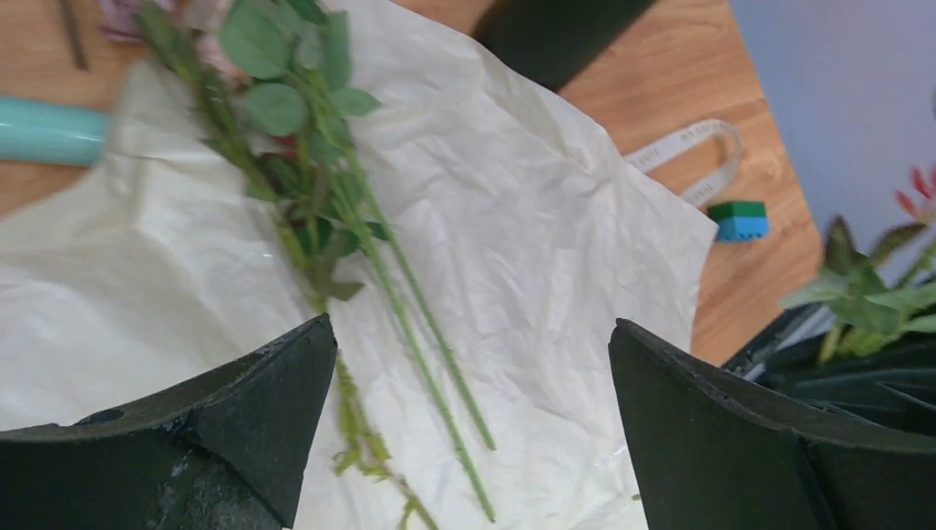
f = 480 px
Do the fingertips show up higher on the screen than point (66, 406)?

Yes.

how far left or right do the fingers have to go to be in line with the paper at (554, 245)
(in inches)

Just about 2.8 inches to the right.

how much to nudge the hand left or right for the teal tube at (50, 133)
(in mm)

Roughly 231 millimetres to the left.

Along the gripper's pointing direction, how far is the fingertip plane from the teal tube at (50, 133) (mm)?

Looks like 138 millimetres.

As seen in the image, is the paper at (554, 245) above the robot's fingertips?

Yes.

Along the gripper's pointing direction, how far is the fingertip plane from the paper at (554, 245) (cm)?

20.6 centimetres or so.

